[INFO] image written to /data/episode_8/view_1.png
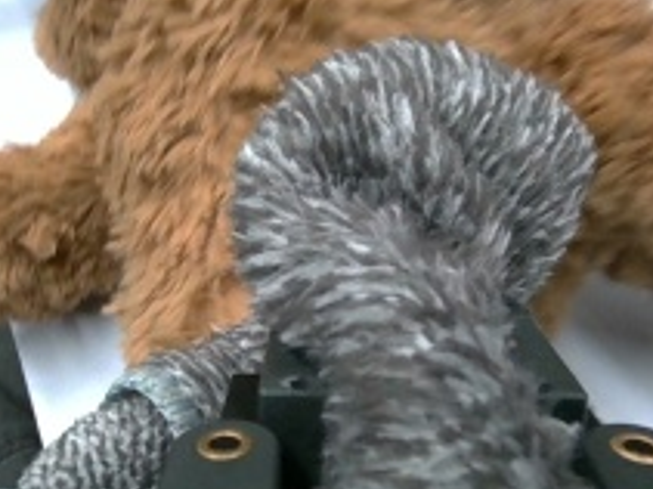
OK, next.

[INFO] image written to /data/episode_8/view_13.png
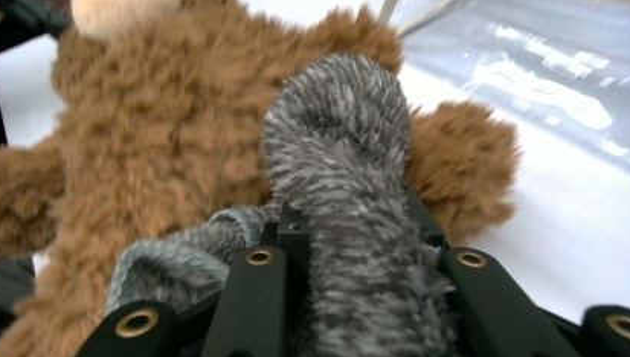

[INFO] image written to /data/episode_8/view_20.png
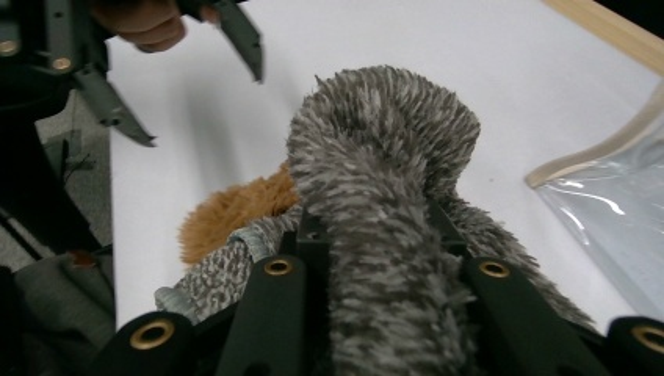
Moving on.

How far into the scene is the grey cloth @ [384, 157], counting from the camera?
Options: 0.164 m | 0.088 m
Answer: 0.088 m
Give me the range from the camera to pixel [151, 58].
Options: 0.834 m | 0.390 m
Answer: 0.390 m
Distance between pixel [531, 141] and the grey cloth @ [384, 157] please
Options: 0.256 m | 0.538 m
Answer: 0.256 m
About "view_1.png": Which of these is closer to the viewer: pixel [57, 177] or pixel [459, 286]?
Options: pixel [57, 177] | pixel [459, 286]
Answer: pixel [459, 286]
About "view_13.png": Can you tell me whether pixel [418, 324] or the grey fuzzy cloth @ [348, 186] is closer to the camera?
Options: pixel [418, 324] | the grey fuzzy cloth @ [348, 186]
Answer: pixel [418, 324]
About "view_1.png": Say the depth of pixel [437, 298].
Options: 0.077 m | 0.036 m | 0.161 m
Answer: 0.077 m
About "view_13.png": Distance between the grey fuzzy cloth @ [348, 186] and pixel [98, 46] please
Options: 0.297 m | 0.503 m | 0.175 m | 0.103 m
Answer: 0.175 m
